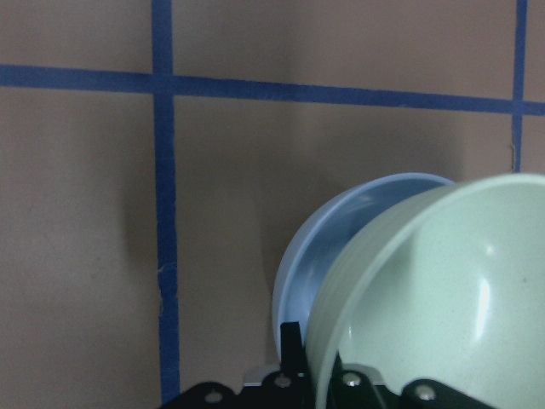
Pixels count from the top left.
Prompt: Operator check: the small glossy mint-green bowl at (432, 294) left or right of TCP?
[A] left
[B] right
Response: B

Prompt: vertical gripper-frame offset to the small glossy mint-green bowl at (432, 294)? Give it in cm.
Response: 1.8 centimetres up

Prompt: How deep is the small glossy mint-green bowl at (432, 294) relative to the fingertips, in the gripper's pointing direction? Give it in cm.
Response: 1.2 centimetres

